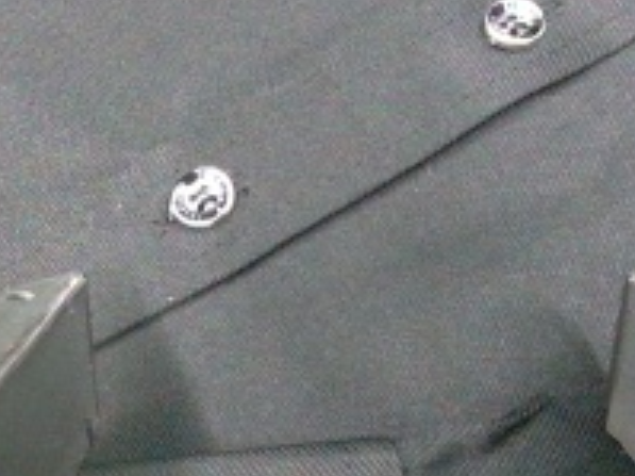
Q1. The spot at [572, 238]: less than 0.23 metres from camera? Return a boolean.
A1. True

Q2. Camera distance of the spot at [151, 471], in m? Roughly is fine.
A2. Estimated at 0.10 metres.

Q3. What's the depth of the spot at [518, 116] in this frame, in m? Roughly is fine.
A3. 0.12 metres.

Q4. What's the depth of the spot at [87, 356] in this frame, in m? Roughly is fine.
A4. 0.09 metres, roughly.

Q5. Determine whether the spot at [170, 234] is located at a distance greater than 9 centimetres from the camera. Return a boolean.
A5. True

